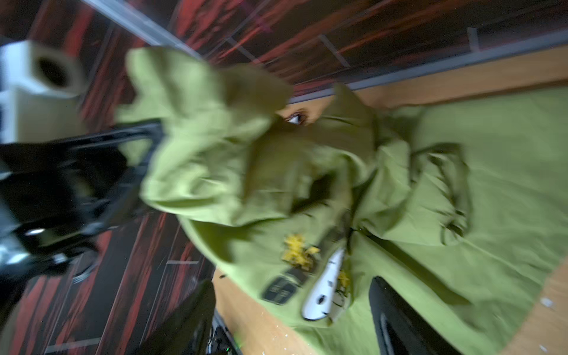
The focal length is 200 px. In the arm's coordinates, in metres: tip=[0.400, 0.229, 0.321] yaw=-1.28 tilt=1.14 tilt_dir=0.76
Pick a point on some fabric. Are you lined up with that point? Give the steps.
Fabric: at (432, 188)
Going straight down, the gripper lands at: (430, 285)
Error right in the image: about 0.042 m
Error up in the image: about 0.115 m
Image right, in the arm's axes = (cos(yaw), sin(yaw)) = (cos(-1.28), sin(-1.28)) = (0.287, -0.958)
Image up, in the arm's axes = (-sin(yaw), cos(yaw)) = (0.958, 0.287)
Move = error right * image right + error up * image up = 0.042 * (0.287, -0.958) + 0.115 * (0.958, 0.287) = (0.122, -0.007) m
Target = tip + move = (0.400, 0.229) + (0.122, -0.007) = (0.522, 0.222) m
Length of the move = sqrt(0.122^2 + (-0.007)^2) = 0.122 m
Lined up (within 0.02 m)? 0.122 >= 0.02, so no
